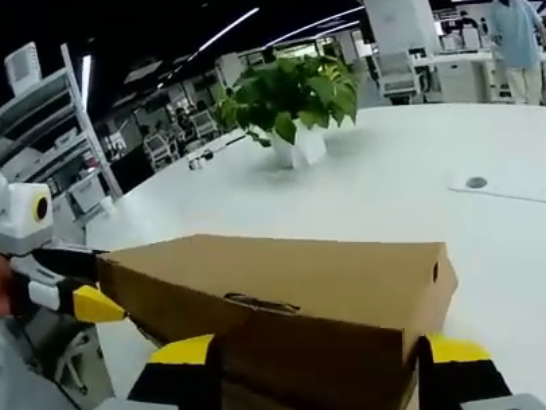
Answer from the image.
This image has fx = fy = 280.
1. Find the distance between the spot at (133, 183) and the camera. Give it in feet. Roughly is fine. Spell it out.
Eight feet.
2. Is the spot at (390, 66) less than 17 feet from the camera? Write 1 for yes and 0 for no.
1
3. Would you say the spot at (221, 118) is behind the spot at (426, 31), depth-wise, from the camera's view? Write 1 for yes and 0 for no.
0
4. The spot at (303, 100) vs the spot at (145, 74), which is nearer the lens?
The spot at (303, 100).
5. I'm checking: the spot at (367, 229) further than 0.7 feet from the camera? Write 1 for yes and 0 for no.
1
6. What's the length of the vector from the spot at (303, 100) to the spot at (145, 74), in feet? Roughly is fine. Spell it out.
Twenty-two feet.
